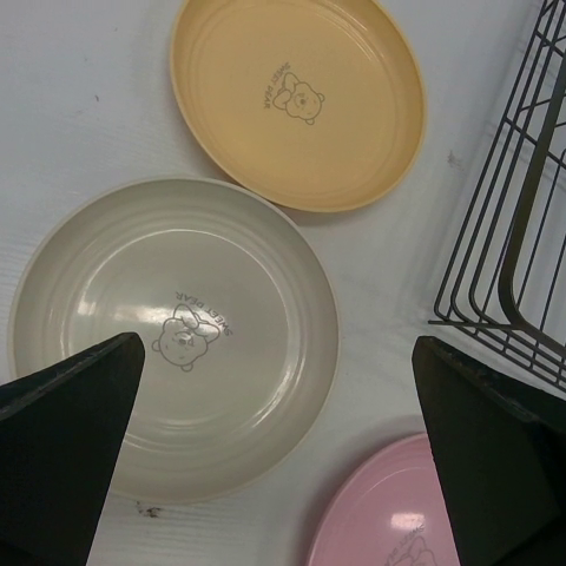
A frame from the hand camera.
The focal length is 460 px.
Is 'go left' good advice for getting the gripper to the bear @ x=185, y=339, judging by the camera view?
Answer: yes
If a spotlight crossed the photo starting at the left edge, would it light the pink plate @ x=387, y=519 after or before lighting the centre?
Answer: after
